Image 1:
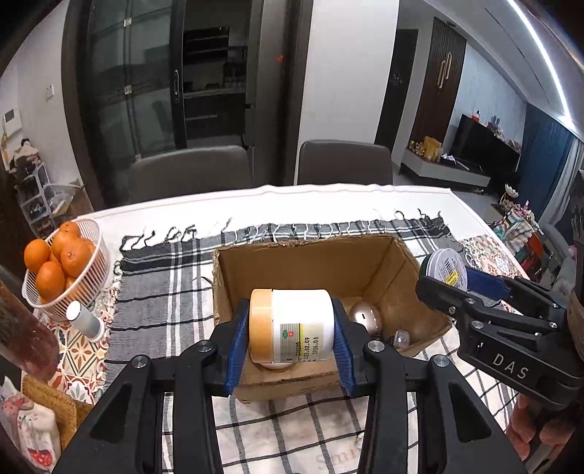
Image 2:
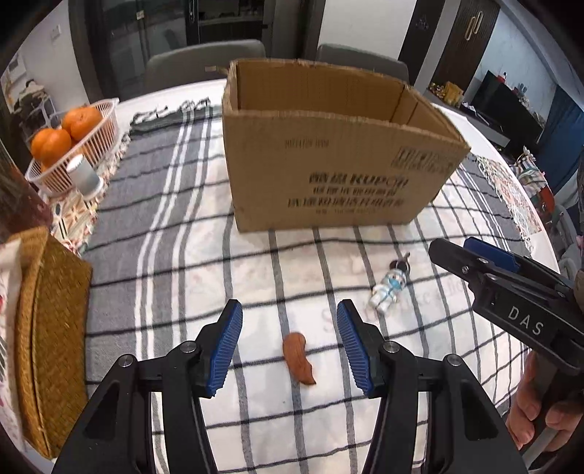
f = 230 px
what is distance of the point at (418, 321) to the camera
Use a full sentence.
The z-distance from the camera to the point at (418, 321) is 222 millimetres.
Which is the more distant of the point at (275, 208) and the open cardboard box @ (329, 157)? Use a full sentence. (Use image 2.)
Of the point at (275, 208) and the open cardboard box @ (329, 157), the camera is farther from the point at (275, 208).
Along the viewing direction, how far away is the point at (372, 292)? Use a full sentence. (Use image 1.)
The camera sees the point at (372, 292) at a depth of 341 millimetres.
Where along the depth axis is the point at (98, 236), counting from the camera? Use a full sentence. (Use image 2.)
The estimated depth of the point at (98, 236) from the camera is 229 millimetres.
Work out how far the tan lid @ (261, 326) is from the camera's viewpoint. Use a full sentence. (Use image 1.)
Measured from the camera, the tan lid @ (261, 326) is 92 millimetres away.
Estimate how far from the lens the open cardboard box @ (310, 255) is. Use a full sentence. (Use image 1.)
The camera depth at the open cardboard box @ (310, 255) is 269 millimetres.
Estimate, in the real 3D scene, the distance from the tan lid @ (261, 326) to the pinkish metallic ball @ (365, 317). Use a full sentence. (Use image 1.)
The distance separating the tan lid @ (261, 326) and the pinkish metallic ball @ (365, 317) is roughly 256 millimetres.
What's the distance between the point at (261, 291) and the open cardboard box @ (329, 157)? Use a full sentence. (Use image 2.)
The segment joining the point at (261, 291) and the open cardboard box @ (329, 157) has a length of 143 millimetres.
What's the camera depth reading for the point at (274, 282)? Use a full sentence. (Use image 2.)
The camera depth at the point at (274, 282) is 231 millimetres.
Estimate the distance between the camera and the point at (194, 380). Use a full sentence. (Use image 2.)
Measured from the camera, the point at (194, 380) is 60 millimetres away.
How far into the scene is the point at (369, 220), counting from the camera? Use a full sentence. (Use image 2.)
From the lens, the point at (369, 220) is about 259 millimetres away.
